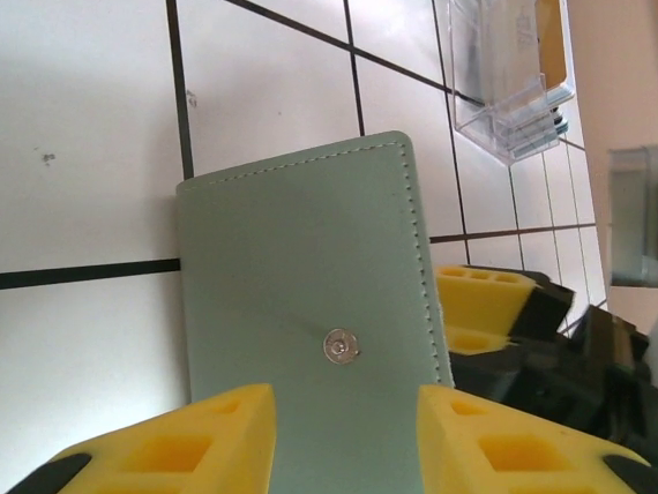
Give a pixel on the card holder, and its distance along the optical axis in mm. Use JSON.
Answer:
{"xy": [307, 260], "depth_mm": 106}

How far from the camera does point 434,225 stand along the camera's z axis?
270 millimetres

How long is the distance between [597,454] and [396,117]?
0.215 metres

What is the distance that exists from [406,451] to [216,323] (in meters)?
0.061

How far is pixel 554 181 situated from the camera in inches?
18.56

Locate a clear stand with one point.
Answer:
(492, 87)

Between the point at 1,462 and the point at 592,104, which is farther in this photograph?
the point at 592,104

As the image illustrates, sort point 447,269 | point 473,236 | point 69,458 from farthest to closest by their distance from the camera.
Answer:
point 473,236 > point 447,269 > point 69,458

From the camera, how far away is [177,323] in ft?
0.472

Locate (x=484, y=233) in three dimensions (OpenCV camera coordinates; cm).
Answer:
(11.1, -1.0, 32.4)

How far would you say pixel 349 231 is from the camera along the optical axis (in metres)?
0.101

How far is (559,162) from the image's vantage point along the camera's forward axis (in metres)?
0.496

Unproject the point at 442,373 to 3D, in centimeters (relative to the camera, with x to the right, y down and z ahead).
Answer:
(2.3, 2.6, 9.3)

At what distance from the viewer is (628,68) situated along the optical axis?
2.018ft

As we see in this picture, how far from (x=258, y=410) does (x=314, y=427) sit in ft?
0.099

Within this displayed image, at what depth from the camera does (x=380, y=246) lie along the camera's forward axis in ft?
0.318

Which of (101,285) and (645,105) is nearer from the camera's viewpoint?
(101,285)

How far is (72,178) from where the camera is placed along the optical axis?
0.125 metres

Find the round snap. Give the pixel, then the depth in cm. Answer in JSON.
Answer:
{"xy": [342, 346], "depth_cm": 10.1}

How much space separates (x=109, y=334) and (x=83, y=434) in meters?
0.026
